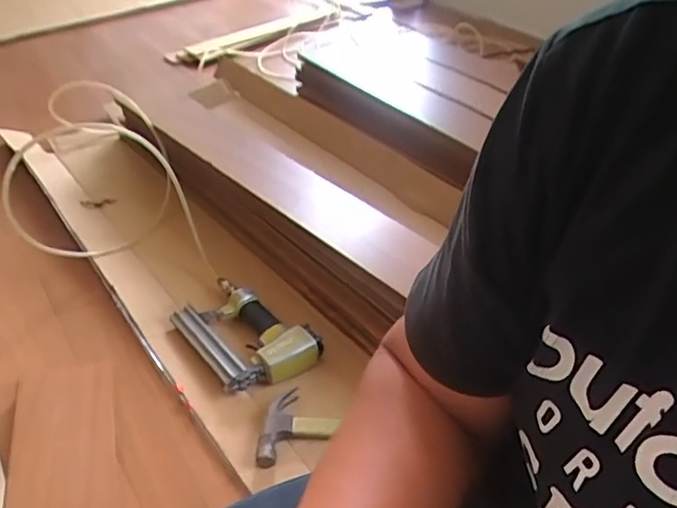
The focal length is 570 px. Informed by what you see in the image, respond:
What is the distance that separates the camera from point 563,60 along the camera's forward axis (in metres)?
0.260

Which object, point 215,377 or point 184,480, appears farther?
point 215,377

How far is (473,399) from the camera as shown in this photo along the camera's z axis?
13.70 inches

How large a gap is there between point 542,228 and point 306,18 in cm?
237.7

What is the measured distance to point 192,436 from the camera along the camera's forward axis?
2.874 feet

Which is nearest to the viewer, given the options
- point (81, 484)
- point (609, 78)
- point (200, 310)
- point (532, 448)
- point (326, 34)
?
point (609, 78)

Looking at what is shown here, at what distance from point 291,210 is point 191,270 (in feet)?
0.992

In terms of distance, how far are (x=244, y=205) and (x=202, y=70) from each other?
1371 millimetres

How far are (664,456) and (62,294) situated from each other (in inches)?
43.24

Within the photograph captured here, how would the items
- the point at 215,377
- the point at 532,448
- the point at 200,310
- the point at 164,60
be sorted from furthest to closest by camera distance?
the point at 164,60 → the point at 200,310 → the point at 215,377 → the point at 532,448

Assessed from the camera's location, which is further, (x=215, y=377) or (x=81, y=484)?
(x=215, y=377)

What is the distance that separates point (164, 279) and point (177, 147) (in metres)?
0.422

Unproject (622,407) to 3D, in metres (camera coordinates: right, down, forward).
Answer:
(0.125, 0.068, 0.250)

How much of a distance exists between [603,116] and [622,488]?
164 millimetres

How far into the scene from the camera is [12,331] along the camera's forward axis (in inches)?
40.13

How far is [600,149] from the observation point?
0.242 meters

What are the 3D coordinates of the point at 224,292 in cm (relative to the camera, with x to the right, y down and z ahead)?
(-21.7, 7.4, 108.6)

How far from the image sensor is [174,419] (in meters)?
0.893

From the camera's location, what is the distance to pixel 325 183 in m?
1.141

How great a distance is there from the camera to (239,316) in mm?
1027

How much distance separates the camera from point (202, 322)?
3.328ft

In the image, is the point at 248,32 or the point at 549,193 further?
the point at 248,32

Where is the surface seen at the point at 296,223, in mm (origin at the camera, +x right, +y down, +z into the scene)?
(-79, -57, 1055)
